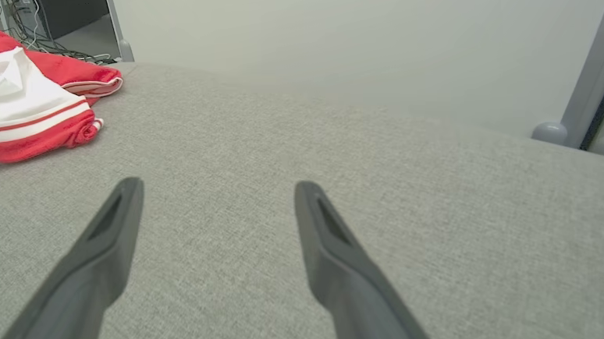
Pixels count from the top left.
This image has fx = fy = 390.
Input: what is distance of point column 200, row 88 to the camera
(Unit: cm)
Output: The camera is separated from point column 200, row 88 by 43.8 centimeters.
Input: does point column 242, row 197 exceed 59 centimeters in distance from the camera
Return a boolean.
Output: false
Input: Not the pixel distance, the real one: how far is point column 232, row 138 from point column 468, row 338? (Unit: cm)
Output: The vector from point column 232, row 138 to point column 468, row 338 has a length of 22.1 centimeters.
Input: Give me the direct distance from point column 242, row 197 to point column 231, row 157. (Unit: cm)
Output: The vector from point column 242, row 197 to point column 231, row 157 has a length of 5.4 centimeters.
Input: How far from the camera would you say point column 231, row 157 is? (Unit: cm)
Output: Point column 231, row 157 appears at a camera distance of 30.5 centimeters.
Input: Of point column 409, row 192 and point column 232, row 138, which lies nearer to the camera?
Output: Of point column 409, row 192 and point column 232, row 138, the one in front from the camera's view is point column 409, row 192.
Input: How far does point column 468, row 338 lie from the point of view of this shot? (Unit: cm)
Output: Measured from the camera, point column 468, row 338 is 18.8 centimeters away.
